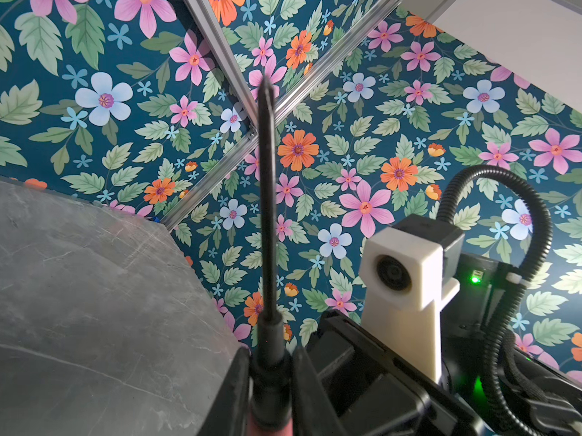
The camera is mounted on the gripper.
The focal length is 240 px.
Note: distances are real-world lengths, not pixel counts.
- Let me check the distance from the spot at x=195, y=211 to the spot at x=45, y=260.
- 15.8 inches
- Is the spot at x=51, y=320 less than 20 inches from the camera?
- yes
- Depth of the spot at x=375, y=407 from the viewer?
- 4.9 inches
